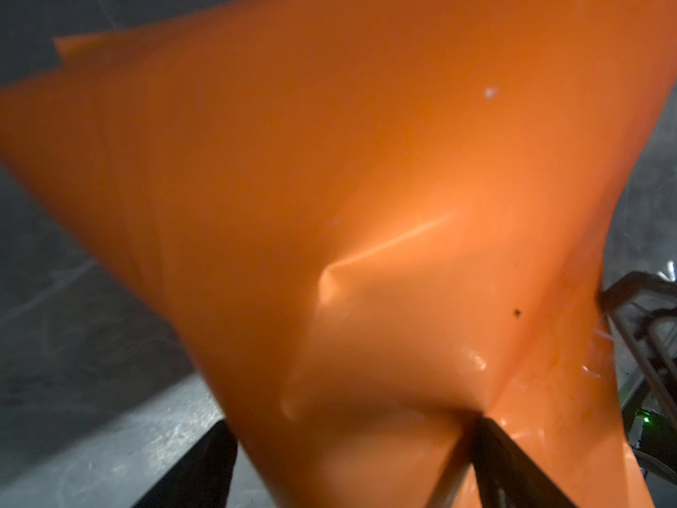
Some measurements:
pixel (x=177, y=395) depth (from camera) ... 104 millimetres
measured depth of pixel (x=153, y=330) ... 99 millimetres
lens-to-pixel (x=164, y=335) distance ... 100 millimetres
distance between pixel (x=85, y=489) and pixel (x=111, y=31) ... 123 millimetres
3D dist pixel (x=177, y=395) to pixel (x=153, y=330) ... 23 millimetres
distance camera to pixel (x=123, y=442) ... 99 millimetres
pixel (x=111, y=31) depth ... 87 millimetres
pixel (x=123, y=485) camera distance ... 100 millimetres
